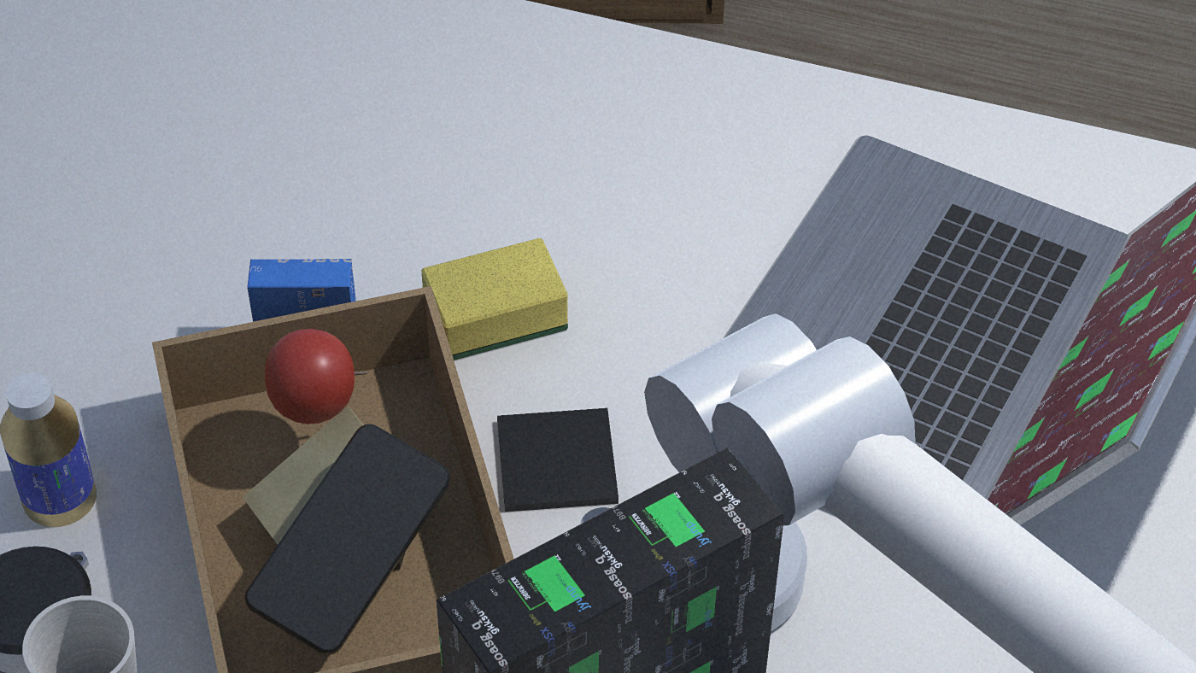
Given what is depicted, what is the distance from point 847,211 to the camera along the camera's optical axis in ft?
5.941

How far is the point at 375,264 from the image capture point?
1.789 meters

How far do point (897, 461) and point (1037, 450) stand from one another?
0.277m

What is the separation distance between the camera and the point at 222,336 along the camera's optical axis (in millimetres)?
1648

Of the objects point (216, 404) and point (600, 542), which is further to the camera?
point (216, 404)

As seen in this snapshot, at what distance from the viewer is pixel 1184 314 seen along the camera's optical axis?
1517 millimetres

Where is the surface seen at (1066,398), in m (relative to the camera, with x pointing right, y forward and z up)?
(0.325, 1.627, -0.043)

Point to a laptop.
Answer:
(994, 316)

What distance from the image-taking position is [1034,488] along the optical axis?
1545 millimetres

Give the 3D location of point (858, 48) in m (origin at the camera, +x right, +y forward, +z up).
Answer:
(0.355, 3.188, 0.392)

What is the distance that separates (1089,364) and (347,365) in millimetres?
515

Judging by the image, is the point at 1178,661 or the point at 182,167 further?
the point at 182,167

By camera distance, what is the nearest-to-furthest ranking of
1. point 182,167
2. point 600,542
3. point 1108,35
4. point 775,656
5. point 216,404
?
1. point 600,542
2. point 775,656
3. point 216,404
4. point 182,167
5. point 1108,35

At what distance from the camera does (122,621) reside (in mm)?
1468

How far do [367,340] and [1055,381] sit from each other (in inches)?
19.51

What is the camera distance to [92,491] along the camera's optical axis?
1637 millimetres

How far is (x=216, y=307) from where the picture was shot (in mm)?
1760

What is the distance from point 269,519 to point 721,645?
1.246 ft

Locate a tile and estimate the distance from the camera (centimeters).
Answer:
(557, 459), 166.2 centimeters
